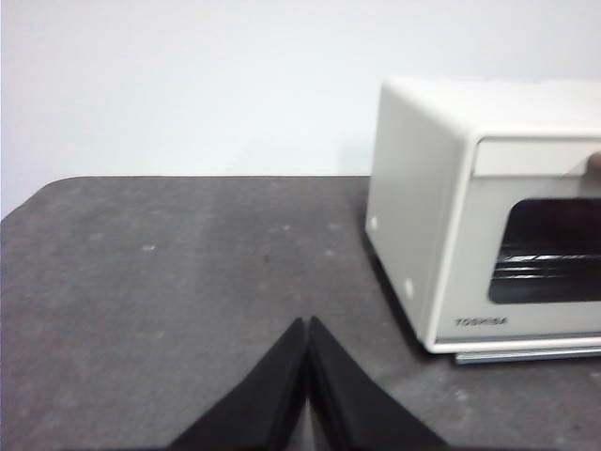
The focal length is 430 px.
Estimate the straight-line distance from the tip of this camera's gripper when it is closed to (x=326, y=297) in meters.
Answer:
0.32

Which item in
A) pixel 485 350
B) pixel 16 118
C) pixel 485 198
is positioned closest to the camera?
pixel 485 198

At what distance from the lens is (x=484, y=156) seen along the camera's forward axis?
0.857ft

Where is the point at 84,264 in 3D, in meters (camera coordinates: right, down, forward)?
(-0.249, 0.043, 0.479)

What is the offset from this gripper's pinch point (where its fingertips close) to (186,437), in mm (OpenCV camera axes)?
(-21, 5, -52)

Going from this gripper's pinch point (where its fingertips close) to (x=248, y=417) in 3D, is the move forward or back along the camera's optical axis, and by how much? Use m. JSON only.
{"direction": "back", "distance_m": 0.049}

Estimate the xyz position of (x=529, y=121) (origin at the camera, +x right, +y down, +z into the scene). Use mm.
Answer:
(138, -65, 267)

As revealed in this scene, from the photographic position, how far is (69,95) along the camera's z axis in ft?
2.15

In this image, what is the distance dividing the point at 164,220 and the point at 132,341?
0.24 metres

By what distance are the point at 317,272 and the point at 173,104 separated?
387 mm

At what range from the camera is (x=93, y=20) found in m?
0.61

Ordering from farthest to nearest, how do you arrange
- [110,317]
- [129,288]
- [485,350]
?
[129,288]
[110,317]
[485,350]

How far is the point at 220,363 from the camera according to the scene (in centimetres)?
35.3

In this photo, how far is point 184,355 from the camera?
0.36 metres

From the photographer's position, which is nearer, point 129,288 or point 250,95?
point 129,288

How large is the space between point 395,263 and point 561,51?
544 mm

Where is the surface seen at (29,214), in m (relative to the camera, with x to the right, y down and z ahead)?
(-0.379, -0.016, 0.585)

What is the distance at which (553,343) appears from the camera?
34.4cm

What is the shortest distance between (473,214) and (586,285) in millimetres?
123

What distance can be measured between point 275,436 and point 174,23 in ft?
2.20

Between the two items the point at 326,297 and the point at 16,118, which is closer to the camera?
the point at 326,297

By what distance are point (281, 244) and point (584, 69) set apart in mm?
598

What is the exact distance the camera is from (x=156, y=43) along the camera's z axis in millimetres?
637

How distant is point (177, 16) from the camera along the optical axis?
624 millimetres

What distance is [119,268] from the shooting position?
0.47 m

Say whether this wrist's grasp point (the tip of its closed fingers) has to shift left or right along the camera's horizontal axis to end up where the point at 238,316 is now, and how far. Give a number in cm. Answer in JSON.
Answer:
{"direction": "left", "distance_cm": 6.7}

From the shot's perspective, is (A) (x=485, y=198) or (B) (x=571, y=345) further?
(B) (x=571, y=345)
